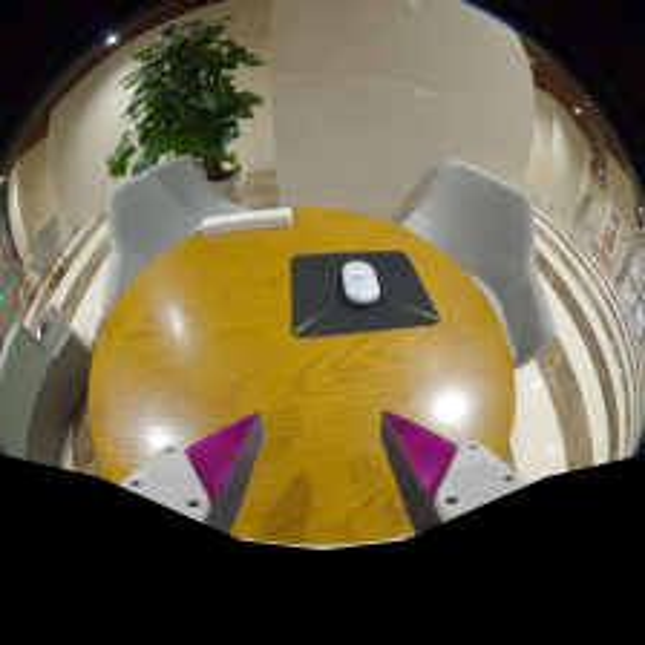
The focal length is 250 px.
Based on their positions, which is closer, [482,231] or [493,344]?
[493,344]

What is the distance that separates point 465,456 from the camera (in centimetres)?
8.7

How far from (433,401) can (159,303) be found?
0.513 m

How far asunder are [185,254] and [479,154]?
4.385 feet

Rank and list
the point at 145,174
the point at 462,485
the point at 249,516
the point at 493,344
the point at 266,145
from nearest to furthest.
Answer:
the point at 462,485, the point at 249,516, the point at 493,344, the point at 145,174, the point at 266,145

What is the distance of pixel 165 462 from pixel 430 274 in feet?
1.682

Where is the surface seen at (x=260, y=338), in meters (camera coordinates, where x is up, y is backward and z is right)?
(-0.026, -0.380, -0.096)

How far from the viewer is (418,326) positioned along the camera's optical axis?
394 millimetres

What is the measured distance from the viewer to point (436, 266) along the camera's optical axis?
49.5cm

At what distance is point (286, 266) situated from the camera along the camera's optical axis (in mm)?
483

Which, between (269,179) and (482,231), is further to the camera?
(269,179)

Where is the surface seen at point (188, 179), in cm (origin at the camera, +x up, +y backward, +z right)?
(66.2, -91.3, -62.8)

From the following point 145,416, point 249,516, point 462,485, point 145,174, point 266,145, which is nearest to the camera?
point 462,485

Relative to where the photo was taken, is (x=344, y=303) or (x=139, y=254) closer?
(x=344, y=303)

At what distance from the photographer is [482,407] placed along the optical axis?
11.93 inches

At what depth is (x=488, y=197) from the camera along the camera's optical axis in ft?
2.597

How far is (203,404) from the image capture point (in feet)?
1.018

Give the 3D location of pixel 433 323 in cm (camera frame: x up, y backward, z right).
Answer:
(-0.4, -39.8, 18.6)

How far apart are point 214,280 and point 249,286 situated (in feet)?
0.264

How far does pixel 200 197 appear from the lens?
969 millimetres

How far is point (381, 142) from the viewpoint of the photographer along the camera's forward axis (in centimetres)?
82.2

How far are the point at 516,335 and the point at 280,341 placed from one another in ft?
2.801

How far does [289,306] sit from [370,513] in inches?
13.21
